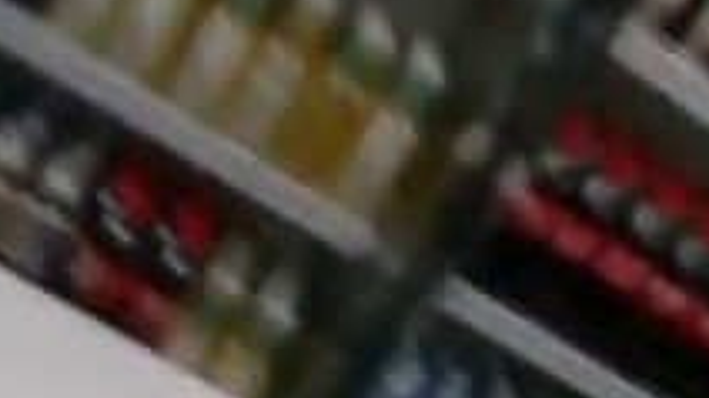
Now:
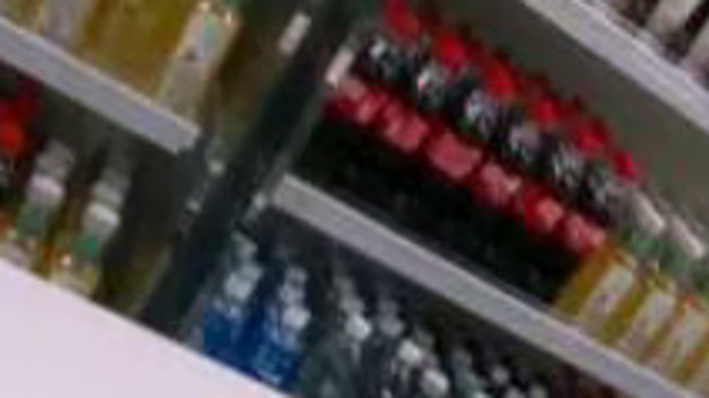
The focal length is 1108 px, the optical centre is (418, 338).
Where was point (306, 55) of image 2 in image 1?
[480, 164]
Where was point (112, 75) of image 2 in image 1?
[293, 177]
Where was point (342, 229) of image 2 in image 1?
[506, 334]
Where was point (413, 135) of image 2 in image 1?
[581, 245]
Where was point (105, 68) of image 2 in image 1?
[287, 170]
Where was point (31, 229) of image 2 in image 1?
[206, 320]
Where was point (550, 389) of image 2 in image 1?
out of view
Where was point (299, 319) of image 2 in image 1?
out of view
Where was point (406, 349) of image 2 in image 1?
out of view
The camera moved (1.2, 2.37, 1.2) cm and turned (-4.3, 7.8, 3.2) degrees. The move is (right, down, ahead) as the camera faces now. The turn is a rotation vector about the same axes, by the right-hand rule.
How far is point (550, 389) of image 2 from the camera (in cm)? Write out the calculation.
Match in image 1: out of view, so can't triangulate
Estimated depth ~ 172.2 cm
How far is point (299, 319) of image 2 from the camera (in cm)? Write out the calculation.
Match in image 1: out of view, so can't triangulate
Estimated depth ~ 141.8 cm
